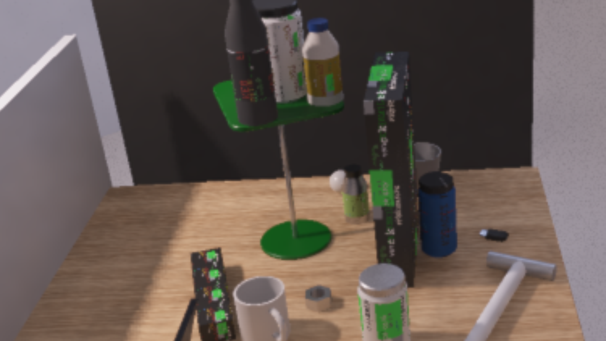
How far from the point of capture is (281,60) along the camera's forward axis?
1.352 metres

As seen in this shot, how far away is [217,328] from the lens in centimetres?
131.1

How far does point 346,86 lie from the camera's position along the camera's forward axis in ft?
6.037

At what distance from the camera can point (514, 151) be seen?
6.120 ft

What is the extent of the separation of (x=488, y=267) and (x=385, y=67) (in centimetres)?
36.4

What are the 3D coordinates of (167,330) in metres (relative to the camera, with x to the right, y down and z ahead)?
(-0.202, 0.241, 1.368)

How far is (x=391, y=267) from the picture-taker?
4.032 ft

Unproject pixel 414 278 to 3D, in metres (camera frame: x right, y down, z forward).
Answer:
(0.178, 0.173, 1.396)

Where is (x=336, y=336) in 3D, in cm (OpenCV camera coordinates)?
(5.1, 24.5, 130.1)

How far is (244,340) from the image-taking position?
1.309 meters

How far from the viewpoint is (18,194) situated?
4.699 ft

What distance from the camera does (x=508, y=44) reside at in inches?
69.13

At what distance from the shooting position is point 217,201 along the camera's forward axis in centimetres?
171.1

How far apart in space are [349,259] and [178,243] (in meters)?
0.315
